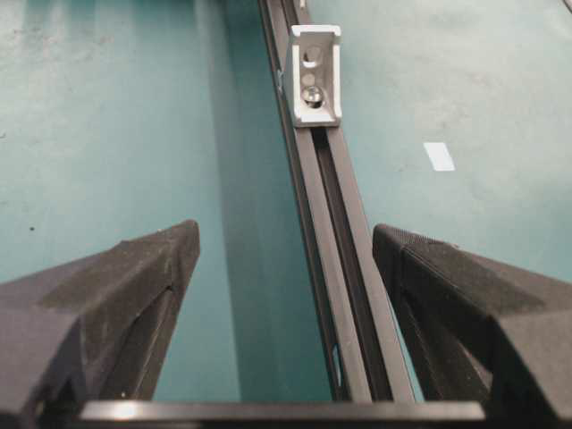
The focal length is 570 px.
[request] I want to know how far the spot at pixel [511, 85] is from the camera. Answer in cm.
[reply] The camera sees the spot at pixel [511, 85] at a depth of 31.0 cm.
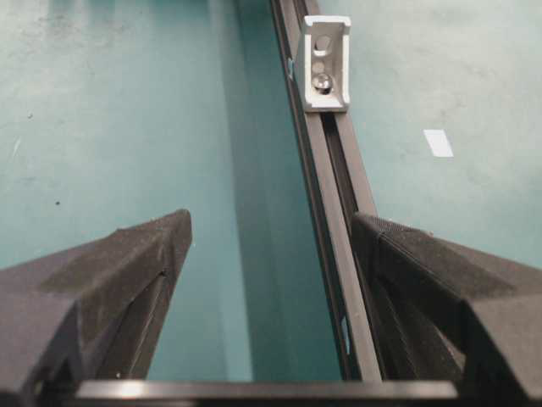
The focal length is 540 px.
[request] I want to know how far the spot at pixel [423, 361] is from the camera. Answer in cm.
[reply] The camera sees the spot at pixel [423, 361] at a depth of 12.4 cm.
